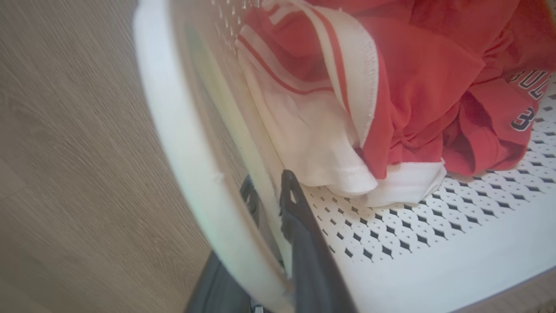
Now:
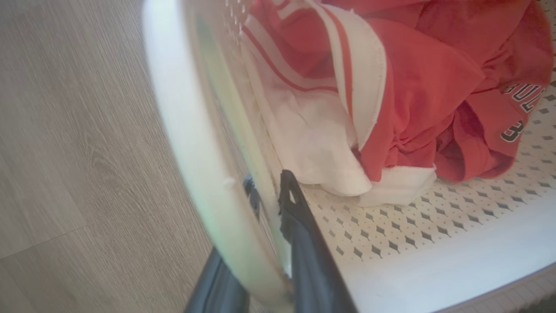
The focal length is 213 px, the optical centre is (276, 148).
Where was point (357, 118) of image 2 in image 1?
moved
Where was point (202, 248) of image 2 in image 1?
[166, 201]
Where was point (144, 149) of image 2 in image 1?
[70, 90]
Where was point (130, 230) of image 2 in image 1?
[79, 188]
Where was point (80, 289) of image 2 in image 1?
[42, 253]
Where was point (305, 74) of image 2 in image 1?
moved
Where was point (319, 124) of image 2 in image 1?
moved
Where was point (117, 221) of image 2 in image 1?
[61, 179]
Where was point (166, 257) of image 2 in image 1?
[128, 212]
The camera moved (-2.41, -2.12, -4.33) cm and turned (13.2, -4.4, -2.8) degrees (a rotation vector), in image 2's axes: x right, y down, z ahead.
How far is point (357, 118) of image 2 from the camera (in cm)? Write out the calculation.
In image 1: it moved, so can't triangulate
Depth ≈ 11.7 cm
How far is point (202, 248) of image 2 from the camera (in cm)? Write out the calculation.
In image 1: (166, 201)
Lens distortion: small
Without the rotation = (166, 201) rotated by (-13.2, 4.4, 2.8) degrees = (174, 249)
Disparity in x = 174 − 202 = -28 px
Pixels from centre = 174 − 276 = -102 px
Depth = (focal length × move right − pixels from centre × move ahead) / disparity = (213 × (-2.41) − (-102) × (-4.33)) / (-28) = (-513.33 − 441.66) / (-28) = -954.99 / (-28) = 34.1 cm
